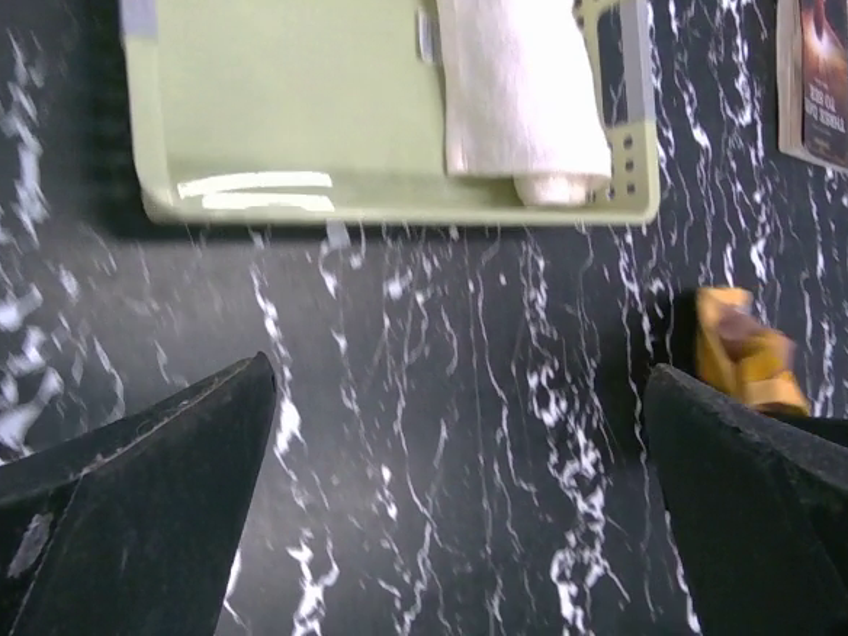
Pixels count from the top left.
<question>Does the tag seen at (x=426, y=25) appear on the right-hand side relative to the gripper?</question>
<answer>No</answer>
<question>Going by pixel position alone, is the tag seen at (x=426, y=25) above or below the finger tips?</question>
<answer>Above</answer>
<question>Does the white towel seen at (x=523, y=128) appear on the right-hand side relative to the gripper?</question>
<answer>Yes</answer>
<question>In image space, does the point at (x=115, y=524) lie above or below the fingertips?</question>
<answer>Below</answer>
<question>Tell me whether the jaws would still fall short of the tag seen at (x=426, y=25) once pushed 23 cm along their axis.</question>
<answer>Yes</answer>
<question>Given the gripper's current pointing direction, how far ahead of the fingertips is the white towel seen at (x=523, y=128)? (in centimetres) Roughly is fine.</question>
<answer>23</answer>
